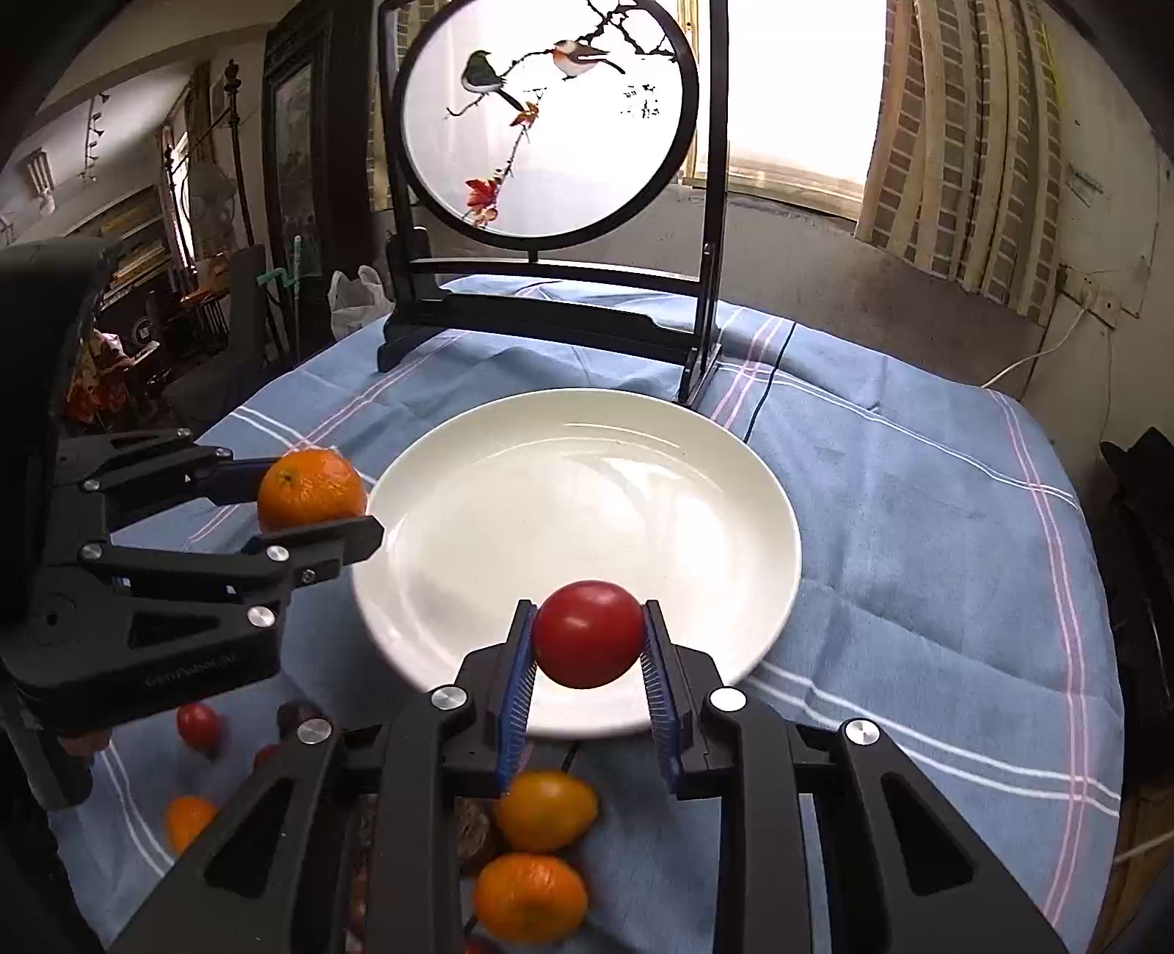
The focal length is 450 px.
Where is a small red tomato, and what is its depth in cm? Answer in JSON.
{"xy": [588, 627], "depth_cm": 10.5}
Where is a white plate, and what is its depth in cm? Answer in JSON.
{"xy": [527, 494], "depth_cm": 29.8}
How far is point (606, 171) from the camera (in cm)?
30.6
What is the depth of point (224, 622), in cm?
7.7
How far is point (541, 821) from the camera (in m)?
0.138
